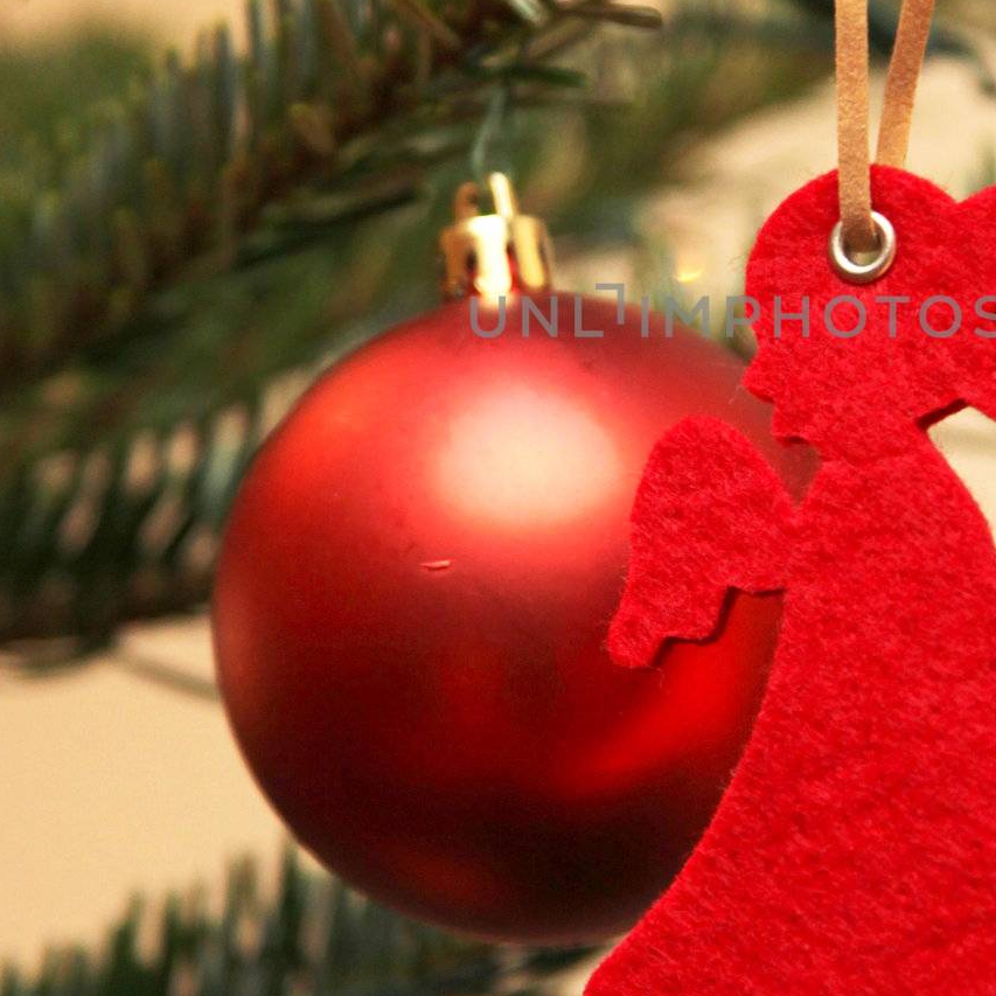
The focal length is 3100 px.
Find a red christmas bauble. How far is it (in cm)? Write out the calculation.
Position in the image: (482, 619)
Endpoints: (478, 306), (488, 933)
Size in pixels = √((488 - 478)² + (933 - 306)²) = 627 px
True size ≈ 6.0 cm
Depth = focal length · true size / size in pixels = 3100 · 6.0 / 627 = 29.7 cm
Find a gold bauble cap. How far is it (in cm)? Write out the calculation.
Position in the image: (494, 245)
Endpoints: (473, 182), (510, 297)
Size in pixels = √((510 - 473)² + (297 - 182)²) = 121 px
True size ≈ 1.2 cm
Depth = focal length · true size / size in pixels = 3100 · 1.2 / 121 = 30.7 cm
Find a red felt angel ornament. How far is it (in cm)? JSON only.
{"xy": [889, 597], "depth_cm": 28.1}
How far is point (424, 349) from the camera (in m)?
0.305
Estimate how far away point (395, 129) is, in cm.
33.5
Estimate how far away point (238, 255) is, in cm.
35.8
